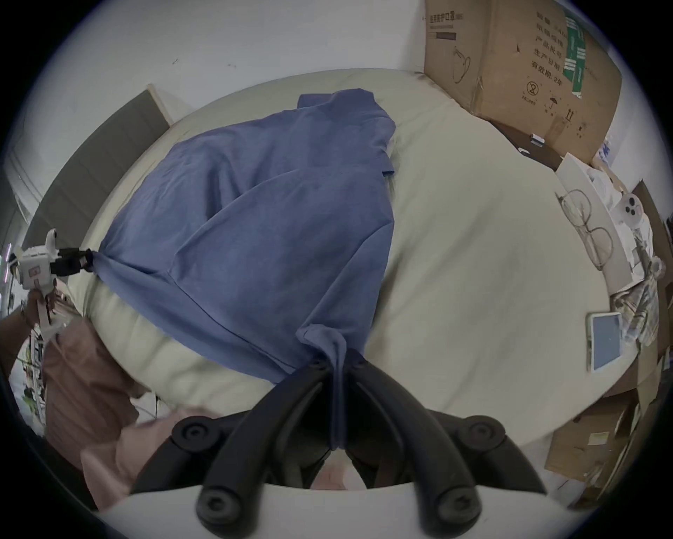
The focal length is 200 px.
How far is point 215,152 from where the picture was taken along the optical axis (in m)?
0.25

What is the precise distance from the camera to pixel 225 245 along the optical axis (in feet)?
0.57

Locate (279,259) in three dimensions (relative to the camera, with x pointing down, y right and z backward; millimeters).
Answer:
(-8, -48, -164)

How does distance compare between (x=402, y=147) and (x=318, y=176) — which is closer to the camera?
(x=318, y=176)

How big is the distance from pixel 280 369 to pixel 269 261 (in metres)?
0.09

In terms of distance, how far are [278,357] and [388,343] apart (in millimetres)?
82

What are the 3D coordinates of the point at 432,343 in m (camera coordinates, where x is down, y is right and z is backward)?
(0.055, 0.072, -0.132)

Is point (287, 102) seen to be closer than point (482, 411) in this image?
No

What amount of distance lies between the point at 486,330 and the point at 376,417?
0.13 meters

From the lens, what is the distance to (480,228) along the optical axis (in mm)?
166

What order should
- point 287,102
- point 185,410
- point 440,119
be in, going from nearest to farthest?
point 185,410, point 440,119, point 287,102

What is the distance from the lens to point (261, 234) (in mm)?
176

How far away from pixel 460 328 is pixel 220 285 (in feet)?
0.68

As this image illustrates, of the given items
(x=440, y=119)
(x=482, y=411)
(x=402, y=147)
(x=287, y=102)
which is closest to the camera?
(x=482, y=411)

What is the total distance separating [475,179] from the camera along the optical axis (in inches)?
7.71

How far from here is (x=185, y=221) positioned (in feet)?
0.65

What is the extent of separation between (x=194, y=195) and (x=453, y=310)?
1.055ft

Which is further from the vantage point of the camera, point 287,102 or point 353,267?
point 287,102

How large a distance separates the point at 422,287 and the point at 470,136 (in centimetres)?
31.7

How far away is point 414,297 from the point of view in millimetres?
148

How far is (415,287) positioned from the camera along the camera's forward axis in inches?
5.94

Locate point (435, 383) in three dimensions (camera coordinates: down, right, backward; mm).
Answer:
(84, 73, -120)

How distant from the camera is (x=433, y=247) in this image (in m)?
0.16
